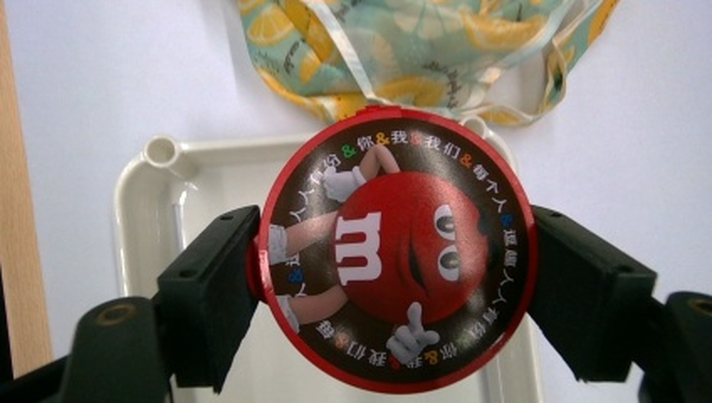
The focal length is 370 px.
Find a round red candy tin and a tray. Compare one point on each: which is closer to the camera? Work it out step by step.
Round red candy tin: pixel (395, 252), depth ≈ 8.1 cm
Tray: pixel (168, 202), depth ≈ 20.8 cm
Depths: 8.1 < 20.8
Closer: round red candy tin
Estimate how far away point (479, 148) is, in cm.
8.2
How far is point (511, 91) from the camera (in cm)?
24.8
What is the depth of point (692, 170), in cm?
27.4
